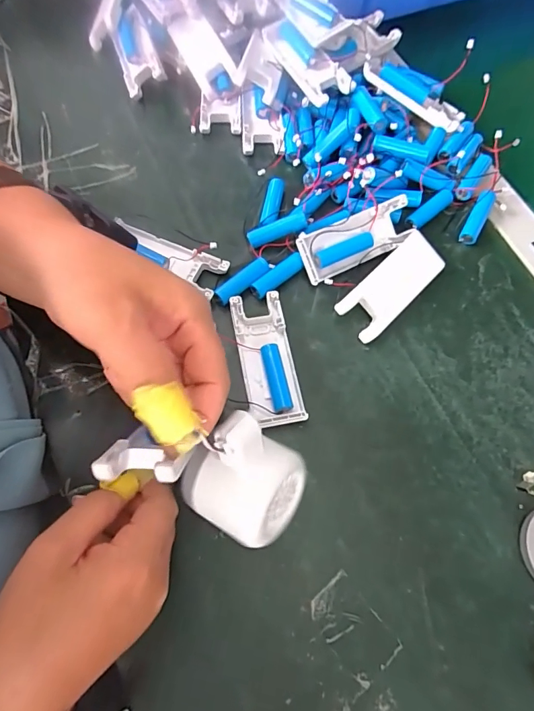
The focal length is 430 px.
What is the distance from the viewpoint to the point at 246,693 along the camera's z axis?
9.81 inches

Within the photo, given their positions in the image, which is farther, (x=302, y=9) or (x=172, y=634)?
(x=302, y=9)

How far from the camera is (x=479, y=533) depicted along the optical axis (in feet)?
0.949

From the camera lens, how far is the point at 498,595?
0.905ft

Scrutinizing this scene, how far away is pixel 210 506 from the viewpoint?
0.250m

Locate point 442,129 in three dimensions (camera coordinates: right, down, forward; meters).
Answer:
(0.164, -0.211, 0.399)

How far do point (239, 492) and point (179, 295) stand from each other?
0.116m

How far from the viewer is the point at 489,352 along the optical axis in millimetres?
339

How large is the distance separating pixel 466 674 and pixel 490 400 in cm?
18.0

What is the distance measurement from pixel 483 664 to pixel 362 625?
0.251ft

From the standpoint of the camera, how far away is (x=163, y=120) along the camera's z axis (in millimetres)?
416

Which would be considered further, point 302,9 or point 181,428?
point 302,9

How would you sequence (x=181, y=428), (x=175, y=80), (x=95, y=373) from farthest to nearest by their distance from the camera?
1. (x=175, y=80)
2. (x=95, y=373)
3. (x=181, y=428)

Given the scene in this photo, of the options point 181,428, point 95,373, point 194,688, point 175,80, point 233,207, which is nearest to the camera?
point 181,428

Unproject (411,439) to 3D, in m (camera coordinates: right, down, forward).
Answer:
(0.106, 0.061, 0.313)

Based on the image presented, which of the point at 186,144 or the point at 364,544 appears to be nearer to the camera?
the point at 364,544

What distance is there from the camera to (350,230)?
0.353m

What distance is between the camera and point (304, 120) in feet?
1.359

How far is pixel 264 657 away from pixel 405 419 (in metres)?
0.180

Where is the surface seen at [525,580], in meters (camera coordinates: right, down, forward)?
(0.169, 0.148, 0.279)

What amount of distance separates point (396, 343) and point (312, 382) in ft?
0.249

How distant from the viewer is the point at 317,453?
0.305m

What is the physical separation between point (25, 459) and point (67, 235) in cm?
14.3
